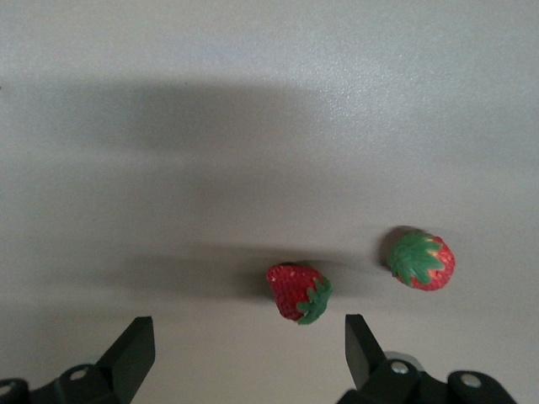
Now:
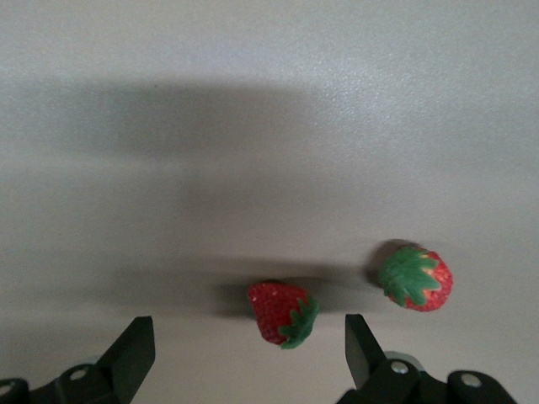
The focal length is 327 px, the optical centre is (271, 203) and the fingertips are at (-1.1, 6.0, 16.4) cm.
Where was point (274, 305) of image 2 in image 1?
[292, 285]
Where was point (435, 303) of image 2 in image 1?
[439, 282]
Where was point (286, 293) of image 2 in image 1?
[303, 273]
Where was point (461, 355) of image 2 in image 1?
[462, 338]
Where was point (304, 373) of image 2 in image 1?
[316, 348]
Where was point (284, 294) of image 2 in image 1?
[301, 274]
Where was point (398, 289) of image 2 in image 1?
[406, 270]
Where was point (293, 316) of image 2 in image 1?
[310, 294]
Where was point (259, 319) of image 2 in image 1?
[278, 297]
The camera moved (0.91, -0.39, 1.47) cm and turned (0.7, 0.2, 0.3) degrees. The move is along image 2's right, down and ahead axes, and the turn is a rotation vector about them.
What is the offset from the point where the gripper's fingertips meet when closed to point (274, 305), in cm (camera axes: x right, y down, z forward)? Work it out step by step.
In image 1: (292, 285)
Lens distortion: small
Corrected for the turn = (292, 285) rotated by (-0.7, -0.2, -0.3) degrees = (291, 289)
Disparity in x = 291 - 274 = 17 px
Pixels from centre = 291 - 271 = 20 px
Depth = (focal length * move right - pixels from centre * move ahead) / disparity = (327 * 0.91 - 20 * 1.47) / 17 = (297.57 - 29.4) / 17 = 268.17 / 17 = 15.8 cm
Right of the camera = (x - centre x) * depth / focal length = (274 - 271) * 15.8 / 327 = 0.1 cm
Down from the camera = (y - centre y) * depth / focal length = (305 - 203) * 15.8 / 327 = 4.9 cm
From the fingertips = (right, down, depth) - fingertips = (0.1, 4.9, 15.8) - (-1.1, 6.0, 16.4) = (1.2, -1.1, -0.6) cm
Between the fingers? maybe
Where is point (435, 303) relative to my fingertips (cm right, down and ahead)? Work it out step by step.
In image 1: (439, 282)
Lens distortion: small
Corrected for the turn = (439, 282) rotated by (-0.7, -0.2, -0.3) degrees = (438, 285)
Disparity in y = 285 - 303 = -18 px
Pixels from centre = 285 - 203 = 82 px
Depth = (focal length * move down - pixels from centre * move ahead) / disparity = (327 * (-0.39) - 82 * 1.47) / (-18) = (-127.53 - 120.54) / (-18) = -248.07 / (-18) = 13.8 cm
Right of the camera = (x - centre x) * depth / focal length = (435 - 271) * 13.8 / 327 = 6.9 cm
Down from the camera = (y - centre y) * depth / focal length = (303 - 203) * 13.8 / 327 = 4.2 cm
From the fingertips = (right, down, depth) - fingertips = (6.9, 4.2, 13.8) - (-1.1, 6.0, 16.4) = (8.0, -1.8, -2.6) cm
Between the fingers? no
